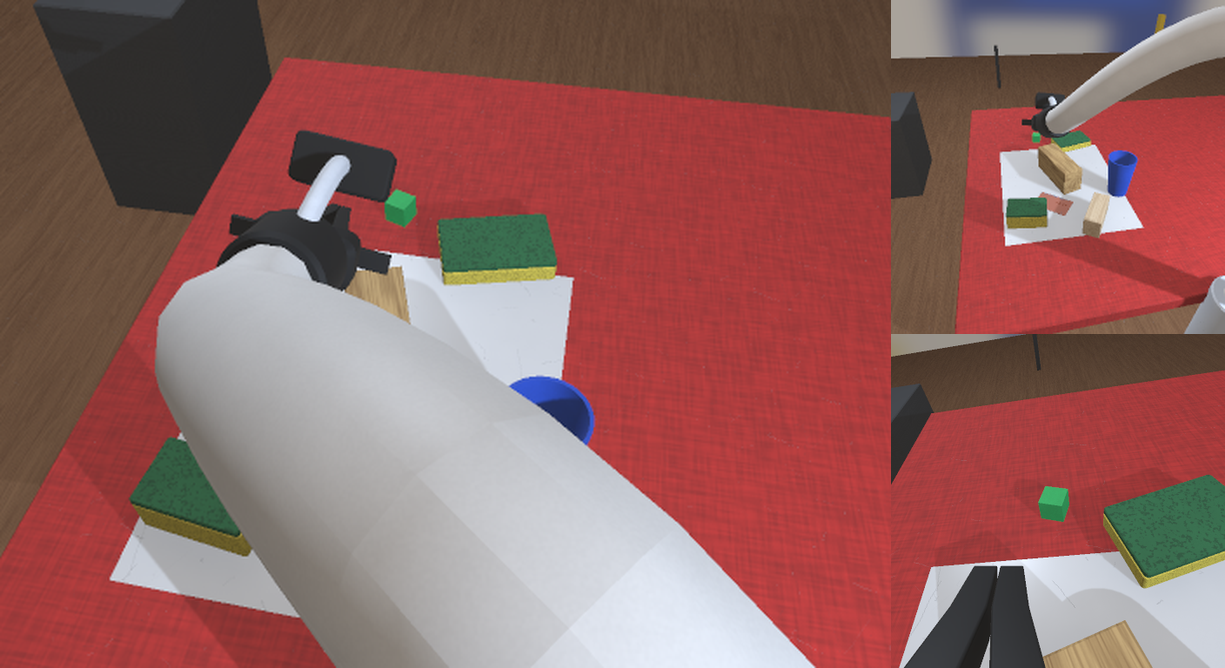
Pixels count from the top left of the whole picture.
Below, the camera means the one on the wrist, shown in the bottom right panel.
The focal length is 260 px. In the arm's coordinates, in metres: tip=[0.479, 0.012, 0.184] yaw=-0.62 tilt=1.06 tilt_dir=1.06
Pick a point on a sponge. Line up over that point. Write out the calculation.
Sponge: at (1182, 529)
Where the gripper would land, going straight down: (1044, 663)
Offset right in the image ≈ 0.115 m
Offset up in the image ≈ 0.081 m
Image right, in the arm's axes = (cos(yaw), sin(yaw)) = (cos(-0.62), sin(-0.62)) = (0.814, -0.581)
Image up, in the arm's axes = (-sin(yaw), cos(yaw)) = (0.581, 0.814)
Move = offset right × image right + offset up × image up = 0.115 × (0.814, -0.581) + 0.081 × (0.581, 0.814) = (0.141, -0.001) m
Goal = tip + move = (0.479, 0.012) + (0.141, -0.001) = (0.620, 0.011) m
Distance to move = √(0.141² + (-0.001)²) = 0.141 m
Lined up to begin with (within 0.02 m)? 0.141 ≥ 0.02, so no
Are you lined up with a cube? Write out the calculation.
Cube: at (1053, 503)
Where the gripper would land, going straight down: (1044, 663)
Offset right in the image ≈ 0.015 m
Offset up in the image ≈ 0.125 m
Image right, in the arm's axes = (cos(yaw), sin(yaw)) = (cos(-0.62), sin(-0.62)) = (0.814, -0.581)
Image up, in the arm's axes = (-sin(yaw), cos(yaw)) = (0.581, 0.814)
Move = offset right × image right + offset up × image up = 0.015 × (0.814, -0.581) + 0.125 × (0.581, 0.814) = (0.085, 0.093) m
Goal = tip + move = (0.479, 0.012) + (0.085, 0.093) = (0.564, 0.105) m
Distance to move = √(0.085² + 0.093²) = 0.126 m
Lined up (within 0.02 m)? 0.126 ≥ 0.02, so no
